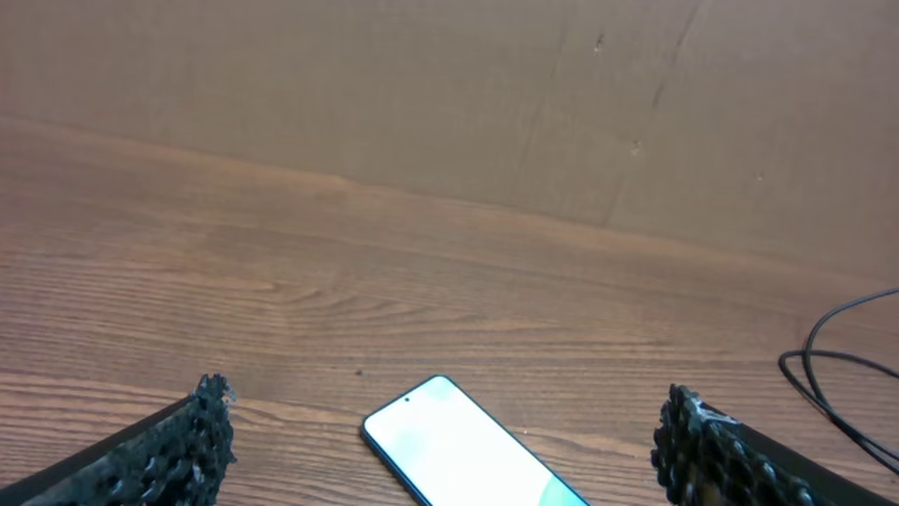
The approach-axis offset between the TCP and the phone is 120mm.
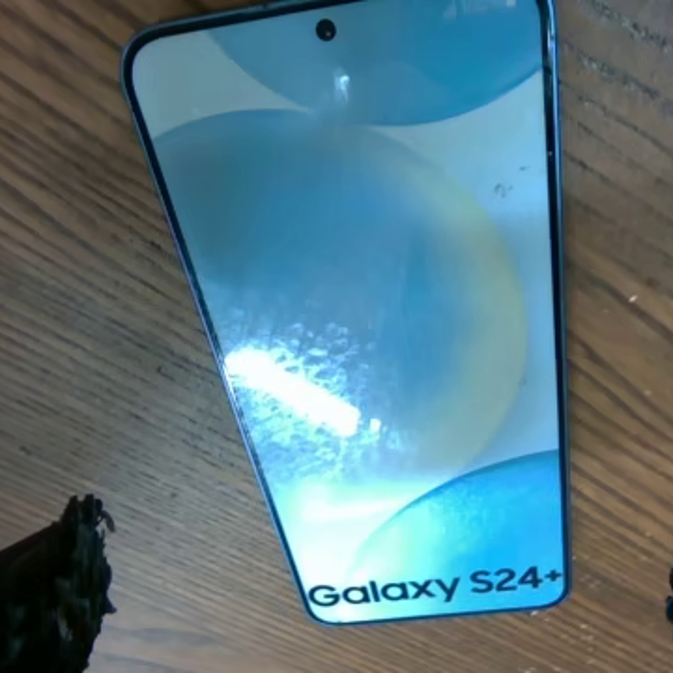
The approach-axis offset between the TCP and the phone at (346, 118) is 44mm.
